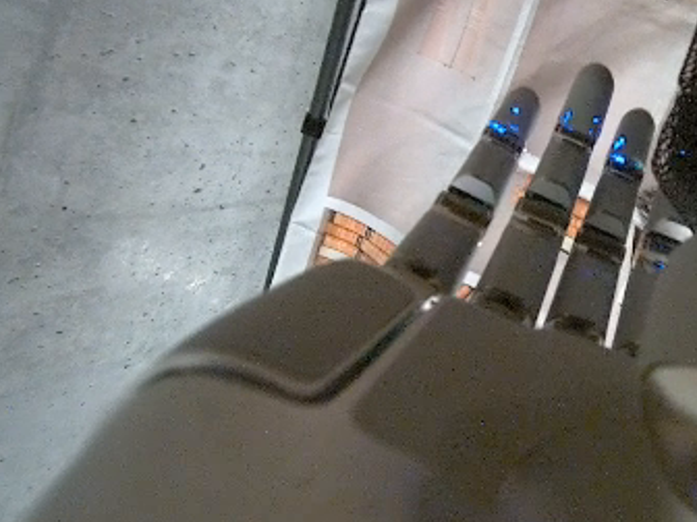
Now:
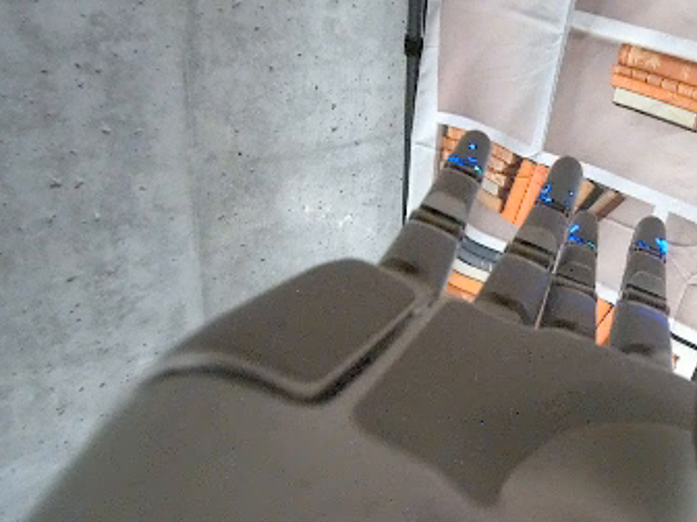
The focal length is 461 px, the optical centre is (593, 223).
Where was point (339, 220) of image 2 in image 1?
[178, 289]
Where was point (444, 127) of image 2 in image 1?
[332, 212]
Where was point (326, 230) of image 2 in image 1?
[158, 300]
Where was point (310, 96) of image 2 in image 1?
[176, 153]
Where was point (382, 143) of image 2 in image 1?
[254, 209]
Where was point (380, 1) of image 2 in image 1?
[284, 69]
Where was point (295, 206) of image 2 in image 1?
[124, 271]
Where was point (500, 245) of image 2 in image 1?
hidden
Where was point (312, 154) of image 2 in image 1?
[162, 215]
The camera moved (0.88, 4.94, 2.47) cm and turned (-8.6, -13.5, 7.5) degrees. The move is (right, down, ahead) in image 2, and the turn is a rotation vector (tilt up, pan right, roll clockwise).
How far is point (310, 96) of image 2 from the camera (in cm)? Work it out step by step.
Same point in image 1: (176, 153)
Lens distortion: small, but non-square pixels can throw off triangulation
Depth by eye ~ 64.3 cm
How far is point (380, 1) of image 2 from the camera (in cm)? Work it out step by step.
Same point in image 1: (284, 69)
Lens distortion: small, but non-square pixels can throw off triangulation
Depth by eye ~ 69.0 cm
